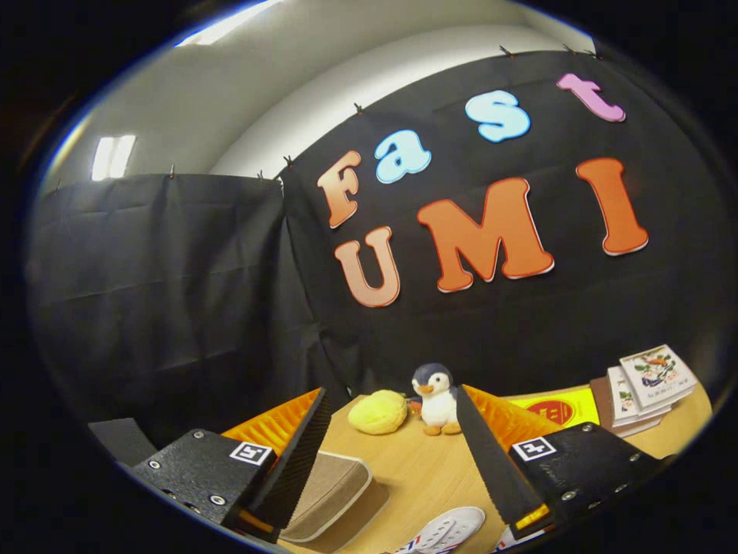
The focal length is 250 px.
Looking through the camera, the spot at pixel (x=480, y=214) is about 683 mm away.
Between the spot at pixel (x=283, y=254) and the spot at pixel (x=475, y=266), the one closer to the camera is the spot at pixel (x=475, y=266).
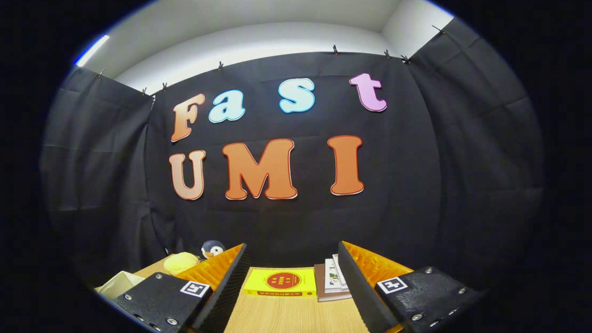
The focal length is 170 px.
Looking through the camera, the spot at pixel (x=355, y=168) is about 778 mm away.
